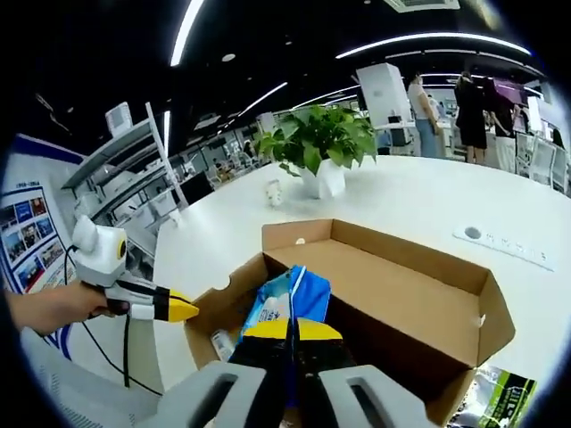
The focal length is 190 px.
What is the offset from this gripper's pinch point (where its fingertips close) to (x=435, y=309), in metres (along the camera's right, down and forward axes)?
(0.134, 0.026, 0.010)

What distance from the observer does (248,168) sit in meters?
5.80

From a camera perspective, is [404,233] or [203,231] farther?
[203,231]

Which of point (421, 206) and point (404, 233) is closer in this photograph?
point (404, 233)

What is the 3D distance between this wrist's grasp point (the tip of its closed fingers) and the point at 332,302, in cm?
5.9

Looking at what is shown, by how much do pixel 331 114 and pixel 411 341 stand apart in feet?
1.81

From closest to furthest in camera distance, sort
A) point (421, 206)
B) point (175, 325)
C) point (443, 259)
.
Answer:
1. point (443, 259)
2. point (175, 325)
3. point (421, 206)

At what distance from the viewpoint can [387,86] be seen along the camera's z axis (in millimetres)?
3571

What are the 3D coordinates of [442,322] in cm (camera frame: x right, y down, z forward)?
(13.7, 8.5, 11.7)

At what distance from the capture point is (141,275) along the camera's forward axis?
5.742ft

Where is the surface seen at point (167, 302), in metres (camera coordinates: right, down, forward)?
(-0.156, 0.091, 0.185)

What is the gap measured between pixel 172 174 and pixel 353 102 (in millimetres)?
5733

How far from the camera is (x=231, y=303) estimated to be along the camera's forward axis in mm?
257

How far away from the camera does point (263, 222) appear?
0.59m

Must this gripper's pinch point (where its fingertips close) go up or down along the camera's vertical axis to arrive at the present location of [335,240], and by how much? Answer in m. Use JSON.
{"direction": "up", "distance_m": 0.036}

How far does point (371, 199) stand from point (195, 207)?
1.16 m

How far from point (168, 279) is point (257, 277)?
1.275 feet

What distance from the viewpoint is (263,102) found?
5240mm

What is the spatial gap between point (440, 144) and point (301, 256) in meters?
3.28

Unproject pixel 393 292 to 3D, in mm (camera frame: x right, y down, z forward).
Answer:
(109, 68, 176)

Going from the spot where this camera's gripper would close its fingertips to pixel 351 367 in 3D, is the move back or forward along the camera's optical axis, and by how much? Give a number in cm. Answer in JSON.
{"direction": "back", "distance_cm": 7.1}

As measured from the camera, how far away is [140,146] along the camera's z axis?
2.05 meters

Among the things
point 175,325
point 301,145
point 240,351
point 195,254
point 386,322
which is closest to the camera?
point 240,351

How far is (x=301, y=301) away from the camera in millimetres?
125

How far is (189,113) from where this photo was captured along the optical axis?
12.168ft

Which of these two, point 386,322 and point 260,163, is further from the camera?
point 260,163

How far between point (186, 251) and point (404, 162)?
0.98m
